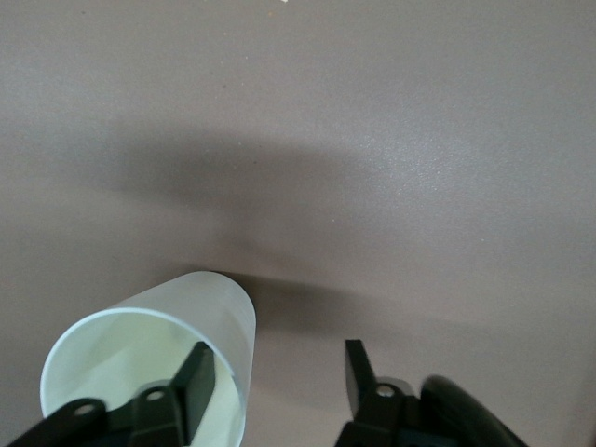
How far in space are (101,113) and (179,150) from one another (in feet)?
0.154

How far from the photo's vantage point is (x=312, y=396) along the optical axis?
21.0cm

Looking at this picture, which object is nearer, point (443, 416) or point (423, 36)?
point (443, 416)

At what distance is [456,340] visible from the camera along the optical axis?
0.200 metres

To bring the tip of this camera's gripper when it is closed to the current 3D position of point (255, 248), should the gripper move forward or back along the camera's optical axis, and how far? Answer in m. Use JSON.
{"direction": "forward", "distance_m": 0.035}

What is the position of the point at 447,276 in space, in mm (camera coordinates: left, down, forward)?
(-80, 28, 195)

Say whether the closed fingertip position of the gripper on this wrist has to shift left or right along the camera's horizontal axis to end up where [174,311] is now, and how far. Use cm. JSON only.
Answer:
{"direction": "left", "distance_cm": 3.3}

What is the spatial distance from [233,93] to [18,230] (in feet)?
0.482

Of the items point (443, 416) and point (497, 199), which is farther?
point (497, 199)

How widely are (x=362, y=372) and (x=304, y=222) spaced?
89 mm

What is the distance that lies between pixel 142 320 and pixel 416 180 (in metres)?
0.163

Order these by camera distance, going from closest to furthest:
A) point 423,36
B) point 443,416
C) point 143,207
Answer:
1. point 443,416
2. point 423,36
3. point 143,207

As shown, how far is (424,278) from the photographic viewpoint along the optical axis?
0.643ft

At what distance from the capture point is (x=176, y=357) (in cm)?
20.3

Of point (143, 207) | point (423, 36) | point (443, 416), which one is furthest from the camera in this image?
point (143, 207)

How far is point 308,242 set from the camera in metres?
0.196

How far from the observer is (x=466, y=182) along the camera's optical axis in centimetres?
18.7

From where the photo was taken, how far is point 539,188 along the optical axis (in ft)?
0.608

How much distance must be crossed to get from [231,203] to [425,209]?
103 mm

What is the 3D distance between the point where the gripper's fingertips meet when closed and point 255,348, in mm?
48

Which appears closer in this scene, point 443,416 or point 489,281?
point 443,416

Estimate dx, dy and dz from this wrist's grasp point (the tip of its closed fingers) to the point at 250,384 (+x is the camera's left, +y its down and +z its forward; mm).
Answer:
(18, 34, 47)

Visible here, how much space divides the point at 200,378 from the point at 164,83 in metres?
0.146

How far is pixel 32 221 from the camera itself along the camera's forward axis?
203 millimetres

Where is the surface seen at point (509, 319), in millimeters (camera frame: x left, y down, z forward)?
(-115, 52, 197)

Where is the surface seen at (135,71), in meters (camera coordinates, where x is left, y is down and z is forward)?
(0.087, -0.081, 0.188)

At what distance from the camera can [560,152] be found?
182 mm
